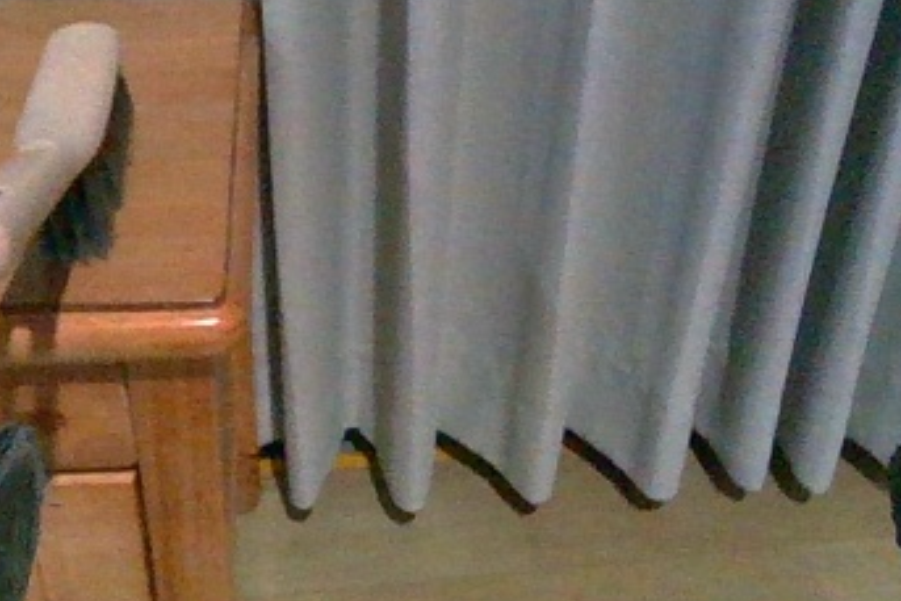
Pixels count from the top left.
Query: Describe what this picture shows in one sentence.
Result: A brush with a pale handle is over a wooden piece of furniture, next to a long pleated grey curtain hanging just above a light wood-look floor.
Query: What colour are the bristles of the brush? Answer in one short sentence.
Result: The bristles are dark grey.
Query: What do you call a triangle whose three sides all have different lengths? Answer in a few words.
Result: A scalene triangle
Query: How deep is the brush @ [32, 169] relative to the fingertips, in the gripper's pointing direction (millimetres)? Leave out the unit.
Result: 286
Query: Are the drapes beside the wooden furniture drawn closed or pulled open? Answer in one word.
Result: Closed
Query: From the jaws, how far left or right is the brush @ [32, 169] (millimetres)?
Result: left by 141
